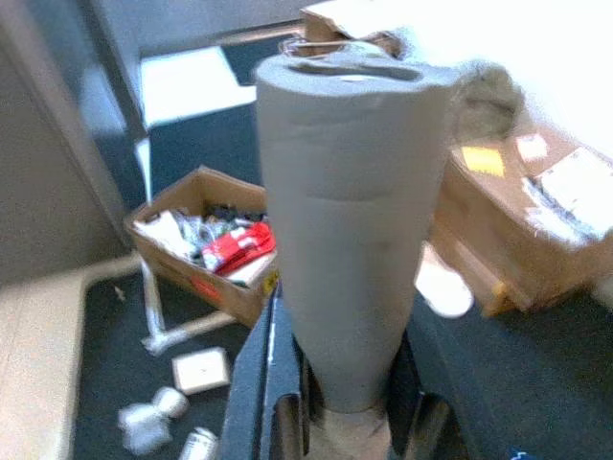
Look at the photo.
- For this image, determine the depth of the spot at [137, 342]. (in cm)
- 100.0 cm.
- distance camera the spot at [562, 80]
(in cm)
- 93.2 cm.
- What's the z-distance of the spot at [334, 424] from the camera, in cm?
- 7.9 cm.
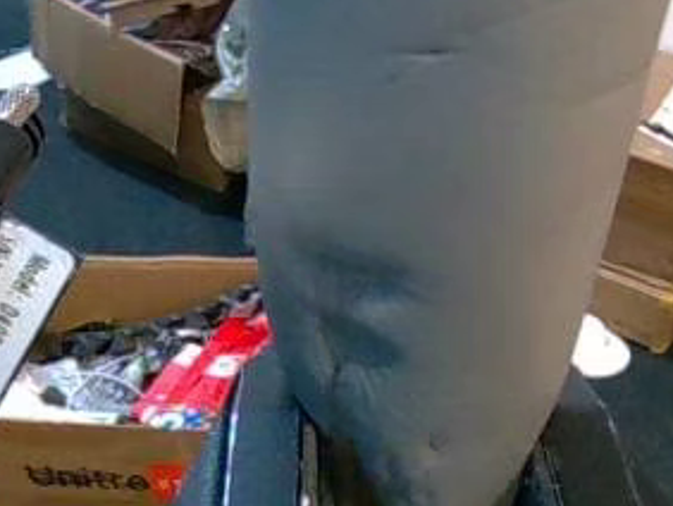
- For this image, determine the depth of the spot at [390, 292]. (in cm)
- 6.7 cm.
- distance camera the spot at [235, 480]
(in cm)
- 7.2 cm.
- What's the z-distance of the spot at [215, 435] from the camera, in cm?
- 7.9 cm.
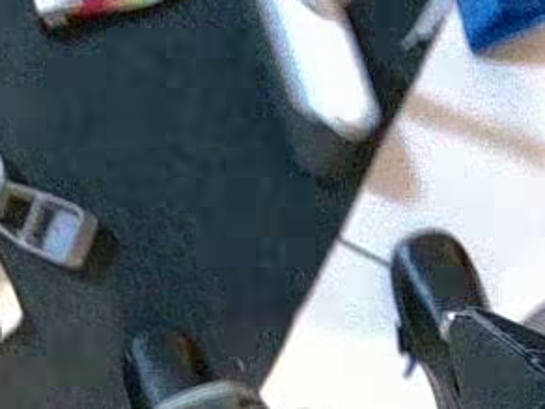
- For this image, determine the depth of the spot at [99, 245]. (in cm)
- 61.4 cm.
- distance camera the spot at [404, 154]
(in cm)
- 66.7 cm.
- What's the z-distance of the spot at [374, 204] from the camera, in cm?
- 66.0 cm.
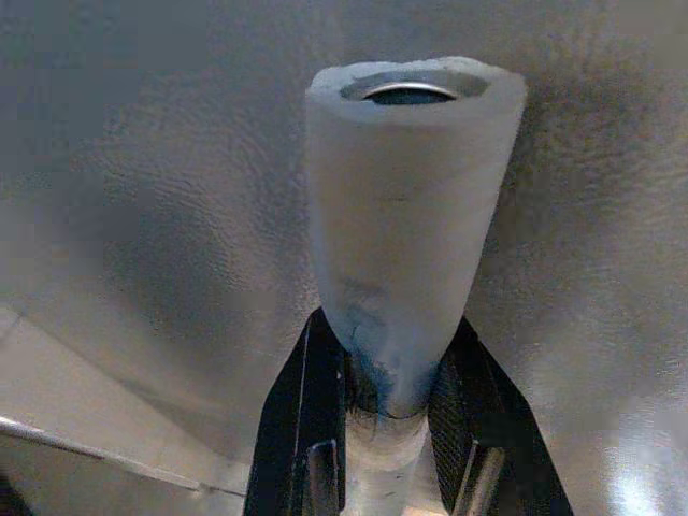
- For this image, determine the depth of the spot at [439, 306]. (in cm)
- 6.6 cm.
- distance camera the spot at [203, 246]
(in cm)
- 11.0 cm.
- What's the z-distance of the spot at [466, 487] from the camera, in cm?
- 6.8 cm.
